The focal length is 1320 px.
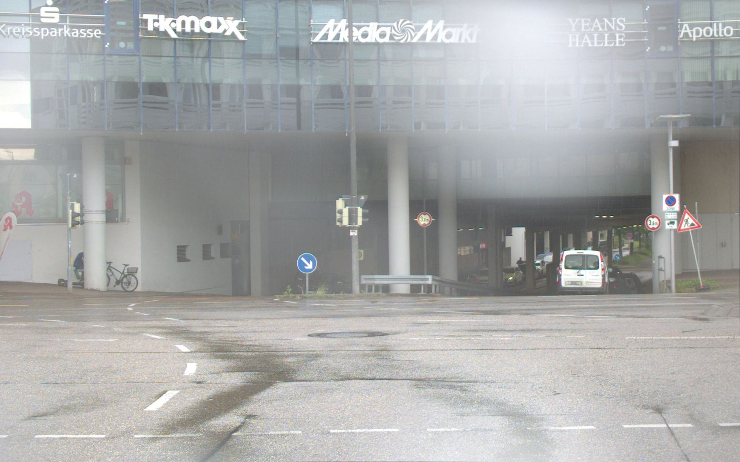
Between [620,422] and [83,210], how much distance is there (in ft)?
119

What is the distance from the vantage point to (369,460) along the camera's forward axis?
8.54 m

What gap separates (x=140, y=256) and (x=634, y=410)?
4043 centimetres

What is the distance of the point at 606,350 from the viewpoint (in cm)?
1665

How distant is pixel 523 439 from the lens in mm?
9307

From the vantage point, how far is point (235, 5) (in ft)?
152

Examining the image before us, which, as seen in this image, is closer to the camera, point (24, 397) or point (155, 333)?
point (24, 397)

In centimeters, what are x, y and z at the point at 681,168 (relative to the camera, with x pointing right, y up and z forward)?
(1192, 220, 5022)

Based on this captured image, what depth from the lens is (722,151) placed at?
54779mm

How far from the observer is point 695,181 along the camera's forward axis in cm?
5512

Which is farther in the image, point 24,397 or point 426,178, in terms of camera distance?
point 426,178

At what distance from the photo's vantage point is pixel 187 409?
36.5 feet

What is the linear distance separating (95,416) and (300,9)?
36711mm

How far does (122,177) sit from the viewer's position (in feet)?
162

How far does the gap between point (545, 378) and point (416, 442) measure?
4226 mm

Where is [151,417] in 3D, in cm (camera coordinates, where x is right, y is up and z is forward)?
(-175, -155, 1070)

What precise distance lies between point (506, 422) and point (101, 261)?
38658mm

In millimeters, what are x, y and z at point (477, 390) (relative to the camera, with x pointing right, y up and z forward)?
(1023, -1518, 12306)

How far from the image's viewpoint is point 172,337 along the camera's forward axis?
20127 mm

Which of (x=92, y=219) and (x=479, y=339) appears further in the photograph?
(x=92, y=219)

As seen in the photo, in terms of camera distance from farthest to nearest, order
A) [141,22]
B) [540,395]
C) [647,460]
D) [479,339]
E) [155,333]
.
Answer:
[141,22] > [155,333] > [479,339] > [540,395] > [647,460]

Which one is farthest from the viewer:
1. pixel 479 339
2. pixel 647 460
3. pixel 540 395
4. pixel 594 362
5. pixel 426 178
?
pixel 426 178

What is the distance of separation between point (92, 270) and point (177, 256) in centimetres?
434
